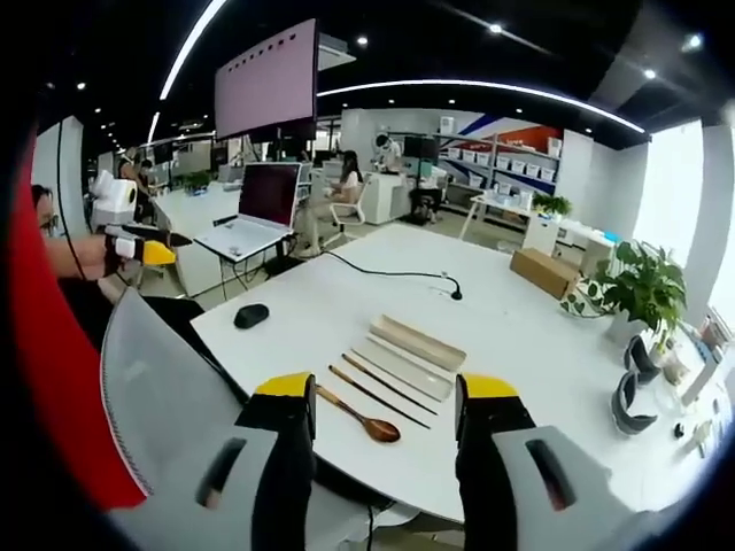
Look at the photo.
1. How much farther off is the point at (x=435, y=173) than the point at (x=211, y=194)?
about 2.24 m
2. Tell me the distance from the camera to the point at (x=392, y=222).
about 4.56 m
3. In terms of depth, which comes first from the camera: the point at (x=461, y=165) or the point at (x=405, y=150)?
the point at (x=405, y=150)
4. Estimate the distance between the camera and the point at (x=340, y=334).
about 0.56 m
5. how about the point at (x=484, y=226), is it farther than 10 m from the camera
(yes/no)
no
